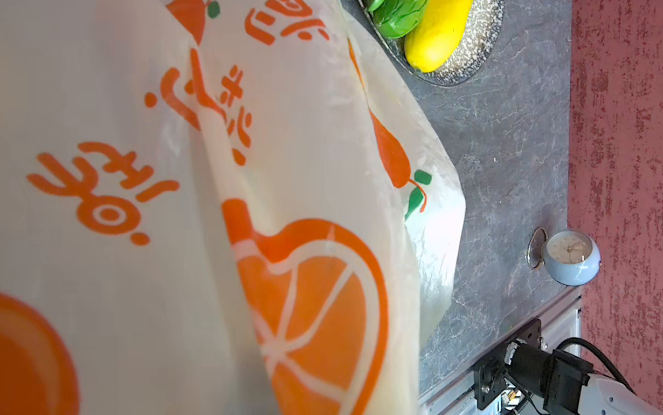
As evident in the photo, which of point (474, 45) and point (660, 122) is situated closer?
point (474, 45)

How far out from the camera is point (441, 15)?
340 mm

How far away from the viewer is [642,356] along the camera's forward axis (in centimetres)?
66.9

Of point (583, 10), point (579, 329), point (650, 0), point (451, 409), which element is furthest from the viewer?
point (579, 329)

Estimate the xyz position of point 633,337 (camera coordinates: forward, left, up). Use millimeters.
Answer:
(678, -627, -252)

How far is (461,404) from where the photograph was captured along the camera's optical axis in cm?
51.4

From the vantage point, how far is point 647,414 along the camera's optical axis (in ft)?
1.178

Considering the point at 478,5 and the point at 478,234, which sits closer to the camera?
the point at 478,5

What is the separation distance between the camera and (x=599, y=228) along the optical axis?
2.299ft

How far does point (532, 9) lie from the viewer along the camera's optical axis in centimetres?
53.4

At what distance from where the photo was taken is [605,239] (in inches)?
27.34

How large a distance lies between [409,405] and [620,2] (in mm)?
854

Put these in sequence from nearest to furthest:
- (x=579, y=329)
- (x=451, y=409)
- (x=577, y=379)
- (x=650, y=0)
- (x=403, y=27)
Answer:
(x=403, y=27) → (x=577, y=379) → (x=451, y=409) → (x=650, y=0) → (x=579, y=329)

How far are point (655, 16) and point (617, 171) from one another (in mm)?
273

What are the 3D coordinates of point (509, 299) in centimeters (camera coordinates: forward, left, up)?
(57.4, -29.8, -14.3)

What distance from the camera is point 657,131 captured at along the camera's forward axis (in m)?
0.588

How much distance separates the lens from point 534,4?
0.538 m

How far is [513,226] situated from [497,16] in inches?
11.97

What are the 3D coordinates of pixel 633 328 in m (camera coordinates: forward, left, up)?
(0.676, -0.625, -0.235)

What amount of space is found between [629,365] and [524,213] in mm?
437

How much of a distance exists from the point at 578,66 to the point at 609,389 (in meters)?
0.591

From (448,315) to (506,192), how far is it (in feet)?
0.681

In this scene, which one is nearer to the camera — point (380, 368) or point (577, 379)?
point (380, 368)
